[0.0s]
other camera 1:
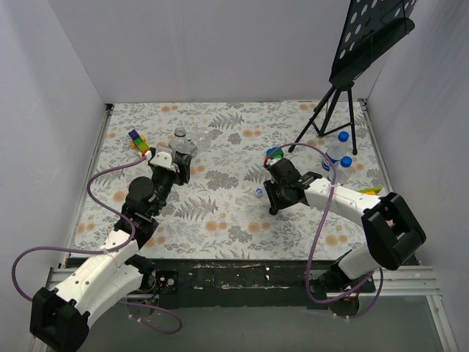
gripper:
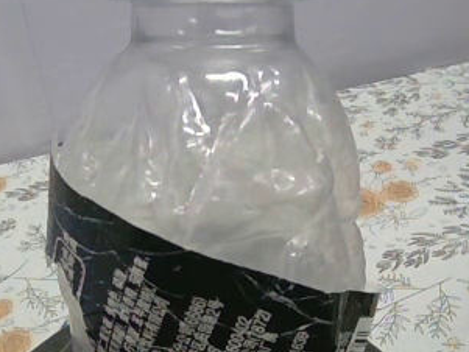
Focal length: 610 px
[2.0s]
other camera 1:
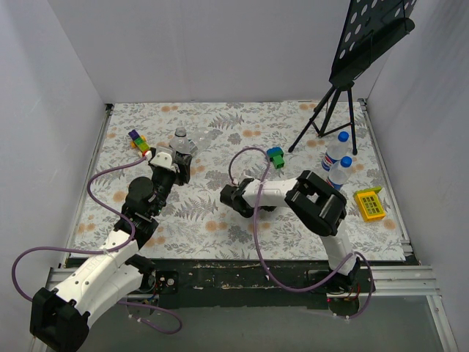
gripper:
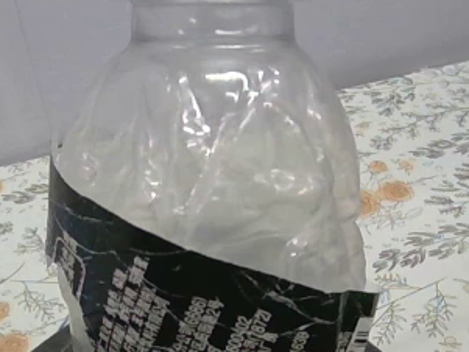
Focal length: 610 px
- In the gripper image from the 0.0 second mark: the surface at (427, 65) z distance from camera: 0.755 m
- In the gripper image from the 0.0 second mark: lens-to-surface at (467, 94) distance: 0.689 m
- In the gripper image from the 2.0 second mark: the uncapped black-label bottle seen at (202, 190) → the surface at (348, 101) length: 0.615 m
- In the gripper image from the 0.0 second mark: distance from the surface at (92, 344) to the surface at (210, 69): 0.048 m
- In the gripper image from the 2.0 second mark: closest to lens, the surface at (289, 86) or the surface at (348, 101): the surface at (289, 86)
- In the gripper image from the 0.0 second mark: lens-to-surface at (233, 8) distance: 0.095 m
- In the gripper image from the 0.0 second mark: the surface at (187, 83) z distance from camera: 0.093 m
